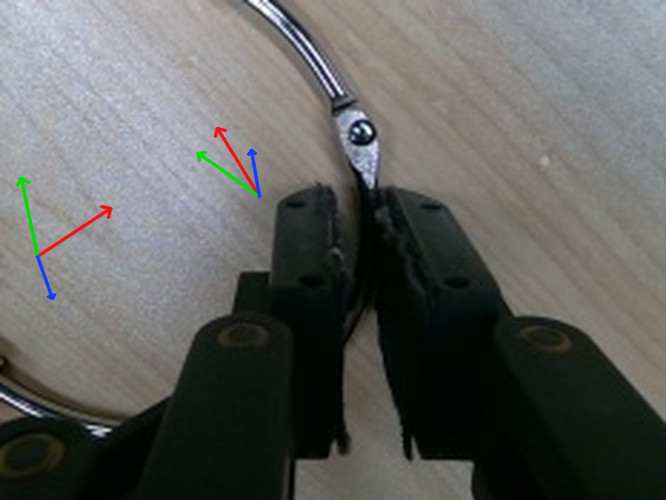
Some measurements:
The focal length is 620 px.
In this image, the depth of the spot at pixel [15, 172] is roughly 10.5 cm.
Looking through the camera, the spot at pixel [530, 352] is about 7.0 cm away.
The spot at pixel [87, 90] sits 10.0 cm from the camera.
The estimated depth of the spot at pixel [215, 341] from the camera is 7.0 cm.
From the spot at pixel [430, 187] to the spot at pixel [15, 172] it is 7.2 cm.
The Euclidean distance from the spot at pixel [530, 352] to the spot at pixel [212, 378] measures 3.5 cm.
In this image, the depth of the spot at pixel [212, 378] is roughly 6.5 cm.
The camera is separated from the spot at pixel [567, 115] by 10.4 cm.
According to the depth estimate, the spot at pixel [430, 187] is 10.8 cm from the camera.
